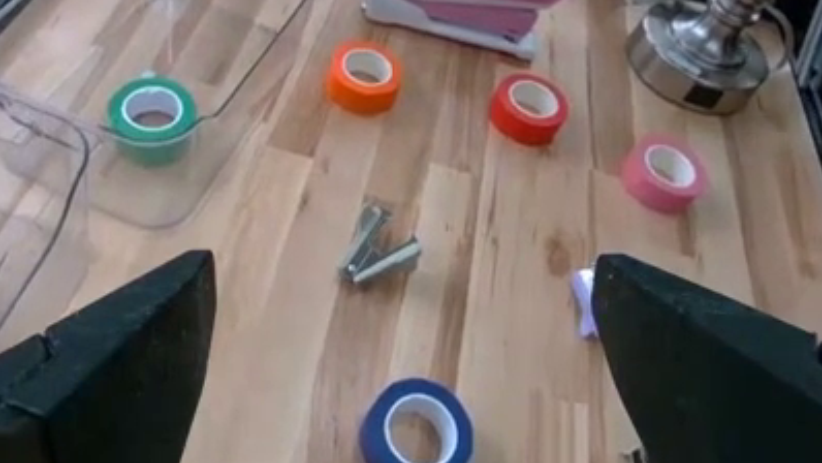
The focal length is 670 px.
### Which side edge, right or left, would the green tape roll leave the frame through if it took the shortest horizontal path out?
Left.

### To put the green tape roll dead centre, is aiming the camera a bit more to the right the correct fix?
No.

